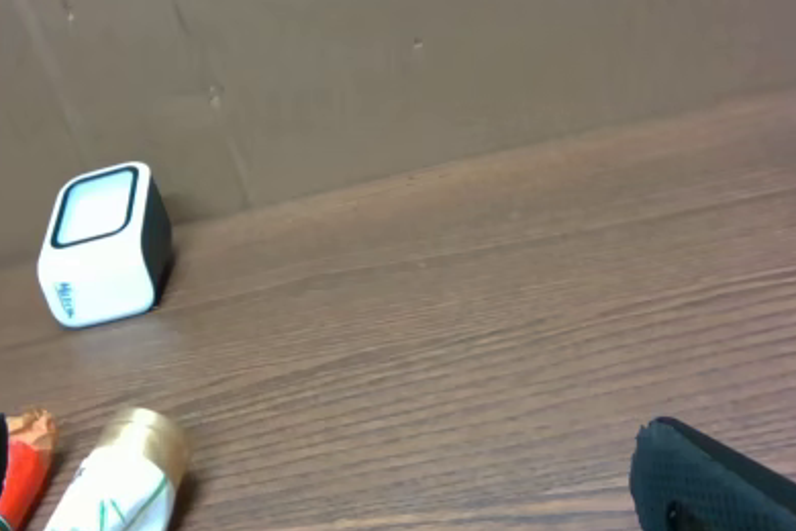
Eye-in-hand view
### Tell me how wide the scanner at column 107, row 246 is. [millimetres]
Close to 112 mm.

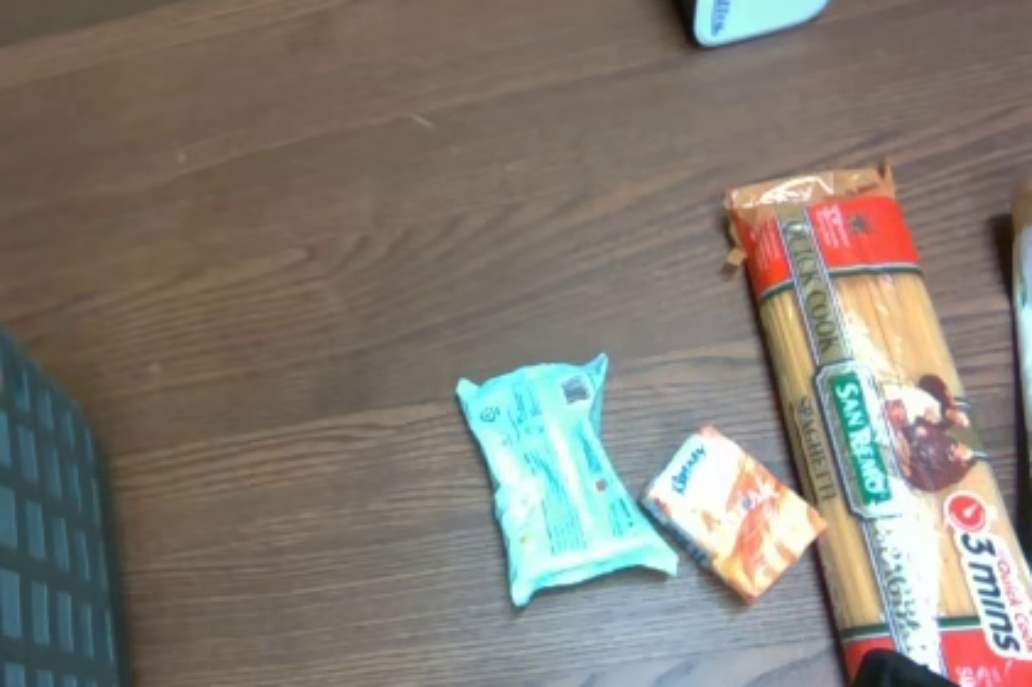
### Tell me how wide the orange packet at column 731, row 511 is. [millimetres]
Close to 73 mm.

